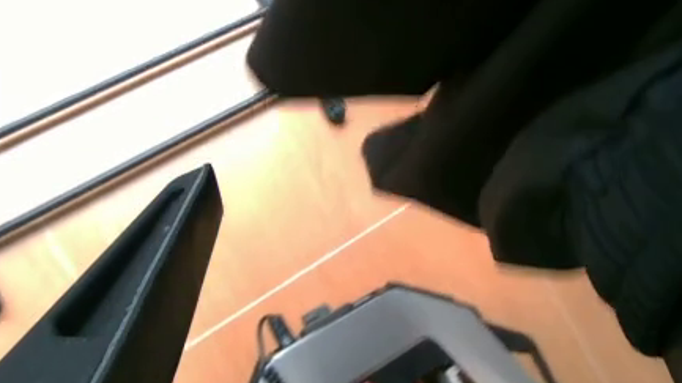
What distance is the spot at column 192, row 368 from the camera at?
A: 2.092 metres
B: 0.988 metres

B: 0.988 metres

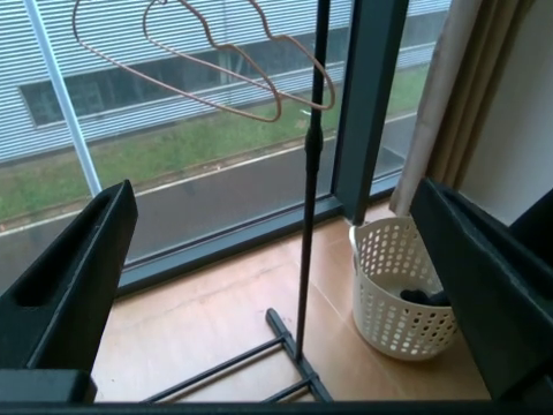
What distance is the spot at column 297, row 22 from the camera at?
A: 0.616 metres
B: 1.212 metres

B: 1.212 metres

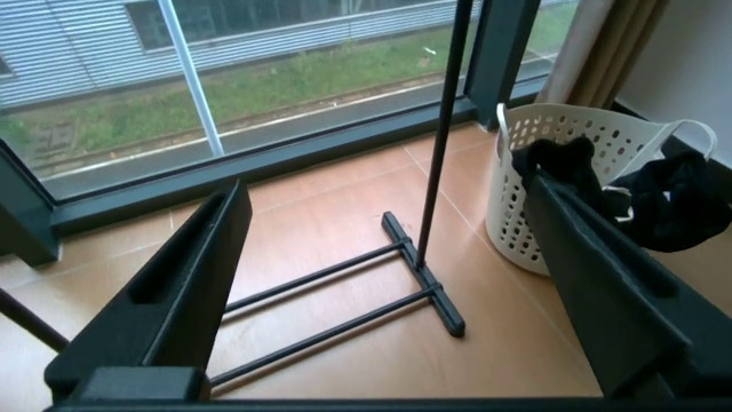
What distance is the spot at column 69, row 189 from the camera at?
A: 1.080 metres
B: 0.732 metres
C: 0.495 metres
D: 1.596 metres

A: 1.080 metres

